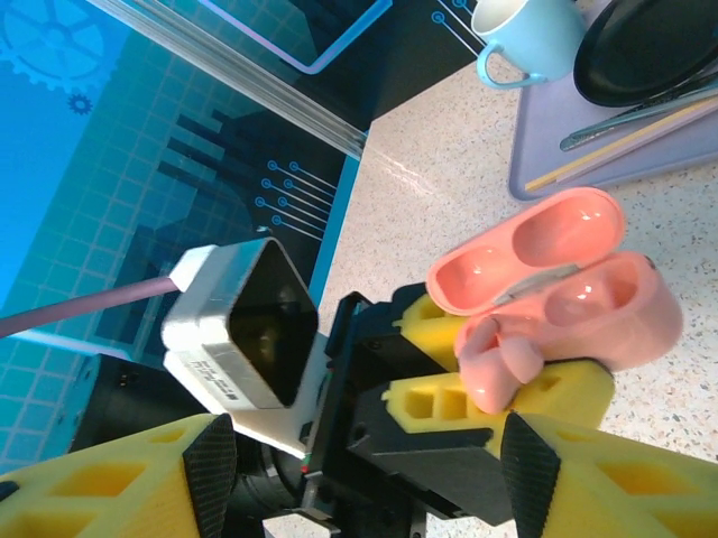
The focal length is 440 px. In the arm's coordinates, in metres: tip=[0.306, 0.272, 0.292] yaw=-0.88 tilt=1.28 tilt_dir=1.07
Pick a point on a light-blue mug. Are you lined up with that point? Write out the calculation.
Light-blue mug: at (521, 33)
Going straight down, the gripper lands at: (487, 464)
Offset right in the image ~ 0.013 m
Offset up in the image ~ 0.407 m
Image right, in the arm's axes = (cos(yaw), sin(yaw)) = (cos(-0.88), sin(-0.88)) = (0.637, -0.771)
Image up, in the arm's axes = (-sin(yaw), cos(yaw)) = (0.771, 0.637)
Move = offset right * image right + offset up * image up = 0.013 * (0.637, -0.771) + 0.407 * (0.771, 0.637) = (0.322, 0.249) m
Target = tip + move = (0.306, 0.272) + (0.322, 0.249) = (0.628, 0.521) m
Length of the move = sqrt(0.322**2 + 0.249**2) = 0.407 m
Lined up (within 0.02 m)? 0.407 >= 0.02, so no
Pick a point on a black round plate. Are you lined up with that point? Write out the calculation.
Black round plate: at (650, 50)
Going straight down, the gripper lands at: (487, 464)
Offset right in the image ~ 0.081 m
Offset up in the image ~ 0.359 m
Image right, in the arm's axes = (cos(yaw), sin(yaw)) = (cos(-0.88), sin(-0.88)) = (0.637, -0.771)
Image up, in the arm's axes = (-sin(yaw), cos(yaw)) = (0.771, 0.637)
Move = offset right * image right + offset up * image up = 0.081 * (0.637, -0.771) + 0.359 * (0.771, 0.637) = (0.328, 0.166) m
Target = tip + move = (0.306, 0.272) + (0.328, 0.166) = (0.634, 0.438) m
Length of the move = sqrt(0.328**2 + 0.166**2) = 0.368 m
Lined up (within 0.02 m)? 0.368 >= 0.02, so no
